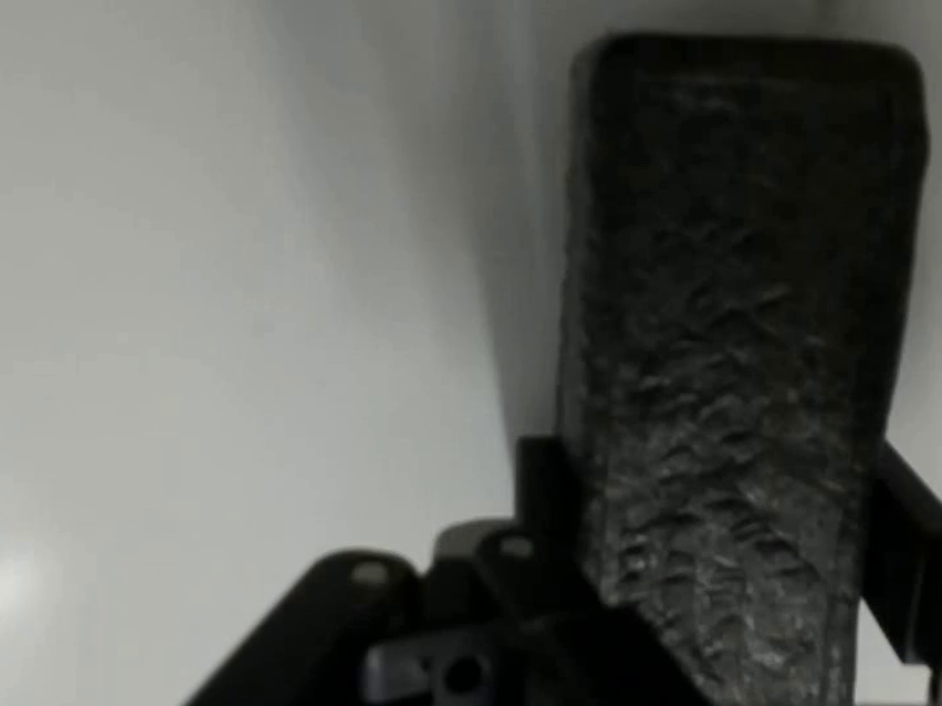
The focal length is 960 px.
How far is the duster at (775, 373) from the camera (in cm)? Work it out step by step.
Physical size ~ 4.9 cm
Edges: (560, 361), (893, 380)
Apparent size = sqrt((893 - 560)**2 + (380 - 361)**2) = 334 px
Depth = focal length * physical size / apparent size = 960 * 4.9 / 334 = 14.1 cm
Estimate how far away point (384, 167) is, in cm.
17.2
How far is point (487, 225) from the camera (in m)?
0.175
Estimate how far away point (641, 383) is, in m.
0.141
